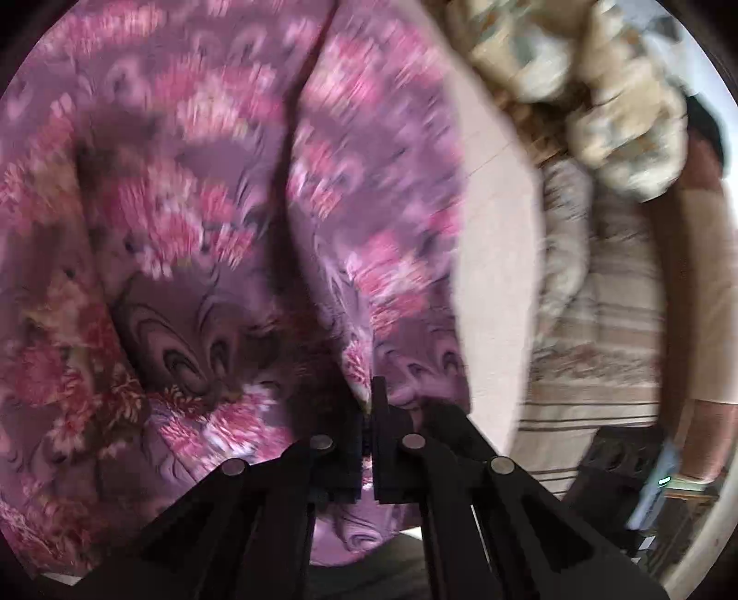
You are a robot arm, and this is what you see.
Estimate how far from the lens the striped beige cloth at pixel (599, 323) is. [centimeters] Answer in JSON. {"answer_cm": 38.7}
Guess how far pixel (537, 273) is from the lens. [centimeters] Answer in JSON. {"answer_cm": 36.5}
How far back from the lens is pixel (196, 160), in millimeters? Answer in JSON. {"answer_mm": 89}
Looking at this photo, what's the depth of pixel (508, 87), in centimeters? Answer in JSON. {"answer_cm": 25.9}
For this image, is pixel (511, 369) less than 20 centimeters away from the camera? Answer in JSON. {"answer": false}
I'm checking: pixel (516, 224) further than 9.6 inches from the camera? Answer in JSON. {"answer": true}
